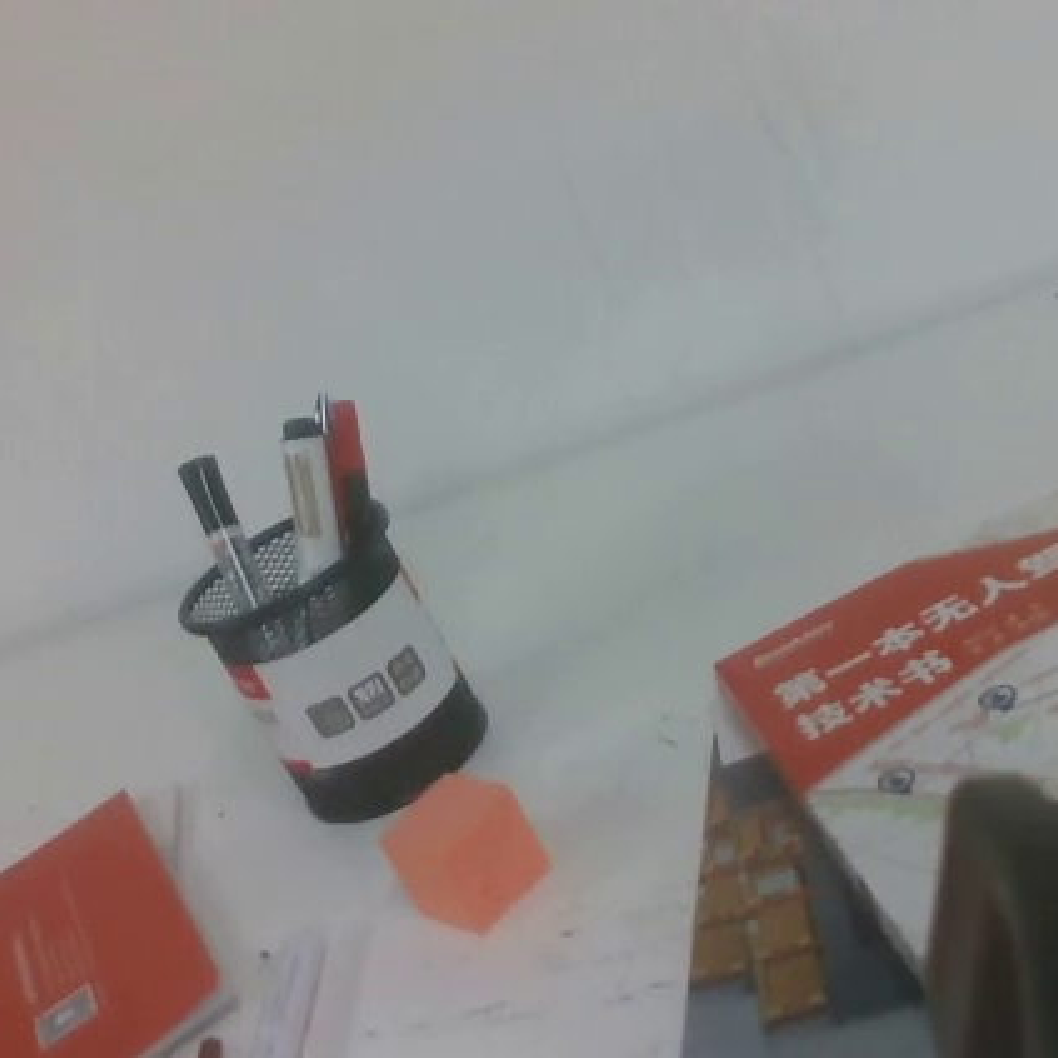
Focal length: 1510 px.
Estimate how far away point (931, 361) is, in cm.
71.2
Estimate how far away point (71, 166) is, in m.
0.799
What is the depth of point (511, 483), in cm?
83.6
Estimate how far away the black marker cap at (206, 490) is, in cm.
57.4
